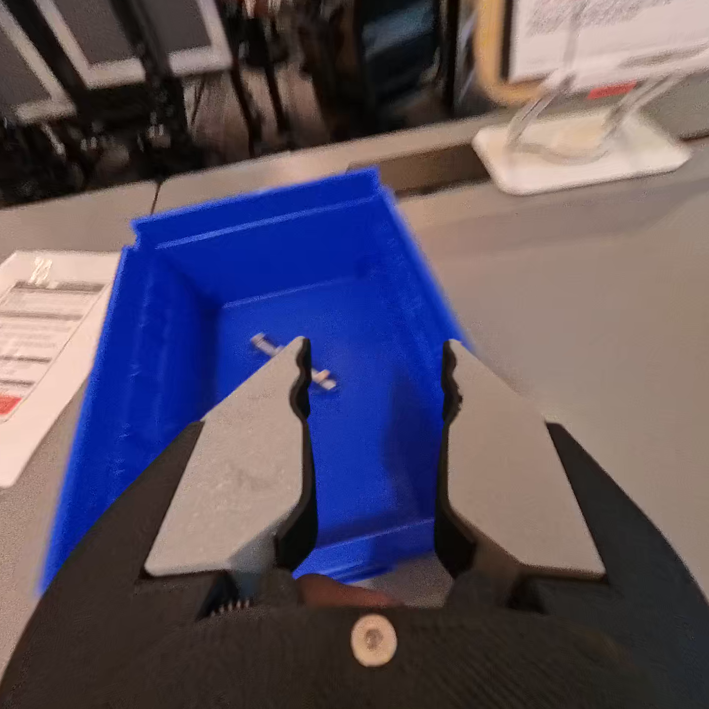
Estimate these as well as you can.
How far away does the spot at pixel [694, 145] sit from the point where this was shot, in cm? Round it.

47 centimetres

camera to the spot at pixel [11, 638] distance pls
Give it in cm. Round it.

25 centimetres

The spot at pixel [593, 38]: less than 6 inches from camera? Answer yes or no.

No

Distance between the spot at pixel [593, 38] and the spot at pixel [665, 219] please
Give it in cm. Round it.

19 centimetres

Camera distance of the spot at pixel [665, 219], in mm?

391 millimetres

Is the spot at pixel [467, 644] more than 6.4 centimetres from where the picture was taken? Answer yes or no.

No

